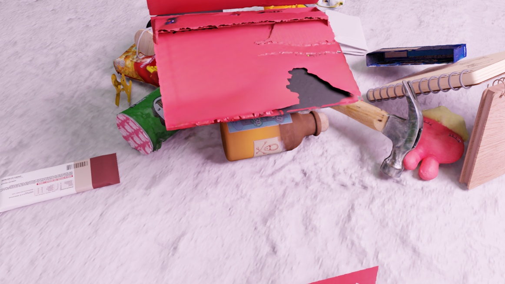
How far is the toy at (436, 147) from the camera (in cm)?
60.9
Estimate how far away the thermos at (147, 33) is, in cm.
70.2
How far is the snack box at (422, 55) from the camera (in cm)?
69.5
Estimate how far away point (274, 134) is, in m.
0.554
